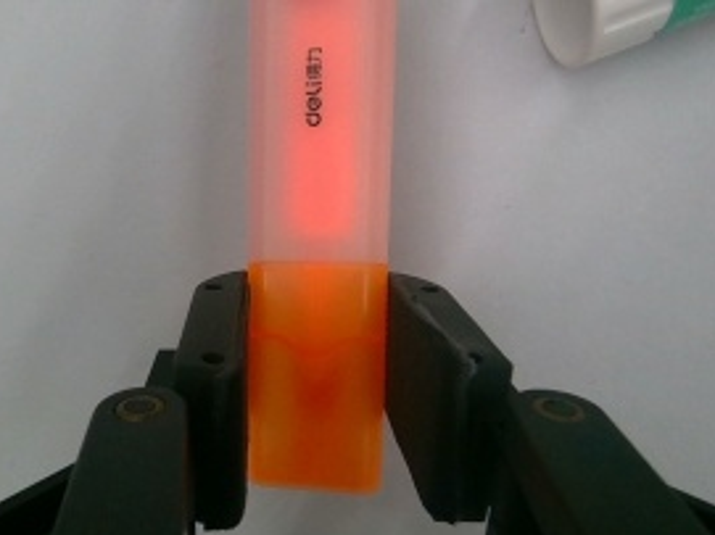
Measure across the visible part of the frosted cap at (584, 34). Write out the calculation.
Physical span ≈ 2.1 cm
Edge pixels: (542, 34), (655, 34)
Span in the image = 655 - 542 = 113 px
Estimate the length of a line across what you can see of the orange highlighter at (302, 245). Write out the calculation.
Physical span ≈ 2.2 cm
Edge pixels: (252, 245), (386, 246)
Span in the image = √((386 - 252)² + (246 - 245)²) = 134 px
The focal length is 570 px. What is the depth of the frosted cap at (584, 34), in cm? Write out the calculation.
Depth = focal length · physical span / span in the image = 570 · 2.1 / 113 = 10.6 cm
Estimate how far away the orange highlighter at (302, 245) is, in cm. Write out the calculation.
Depth = focal length · physical span / span in the image = 570 · 2.2 / 134 = 9.4 cm
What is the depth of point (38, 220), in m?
0.135
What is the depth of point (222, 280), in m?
0.099
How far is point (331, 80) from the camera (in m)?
0.088
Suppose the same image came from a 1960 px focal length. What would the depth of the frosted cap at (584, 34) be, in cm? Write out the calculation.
Depth = focal length · physical span / span in the image = 1960 · 2.1 / 113 = 36.4 cm
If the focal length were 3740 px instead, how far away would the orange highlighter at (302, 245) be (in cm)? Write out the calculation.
Depth = focal length · physical span / span in the image = 3740 · 2.2 / 134 = 61.4 cm
